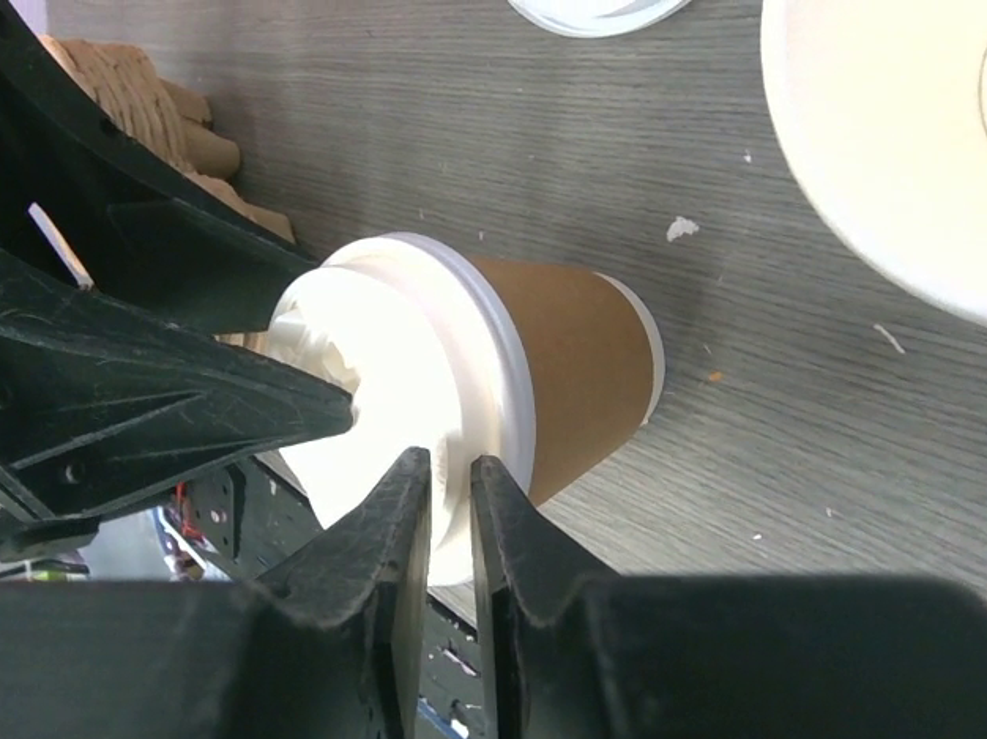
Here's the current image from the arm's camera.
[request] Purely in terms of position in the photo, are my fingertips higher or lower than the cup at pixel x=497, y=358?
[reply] Lower.
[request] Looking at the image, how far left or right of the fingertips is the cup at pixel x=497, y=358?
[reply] Right by 10 mm.
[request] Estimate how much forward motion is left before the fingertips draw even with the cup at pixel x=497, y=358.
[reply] 17 mm.
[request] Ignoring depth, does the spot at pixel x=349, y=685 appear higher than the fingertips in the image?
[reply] No.
